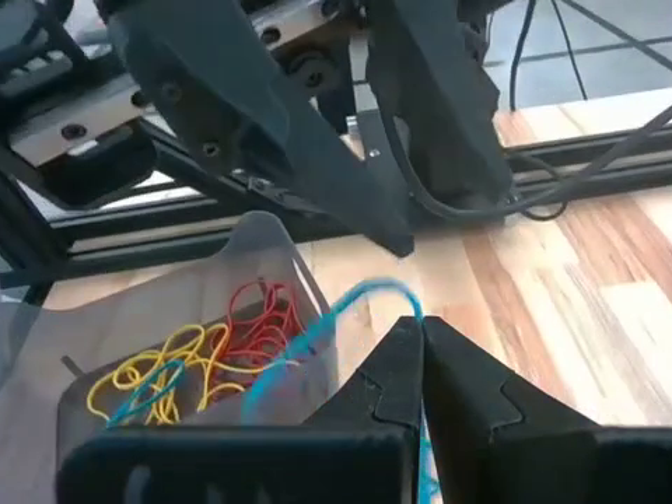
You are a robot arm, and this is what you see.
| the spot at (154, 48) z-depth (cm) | 11.0 |
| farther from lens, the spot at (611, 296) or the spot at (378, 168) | spot at (378, 168) |
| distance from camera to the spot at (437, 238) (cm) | 39.7 |
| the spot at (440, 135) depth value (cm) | 12.1 |
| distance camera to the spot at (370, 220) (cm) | 10.5 |
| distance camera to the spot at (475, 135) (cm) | 10.6 |
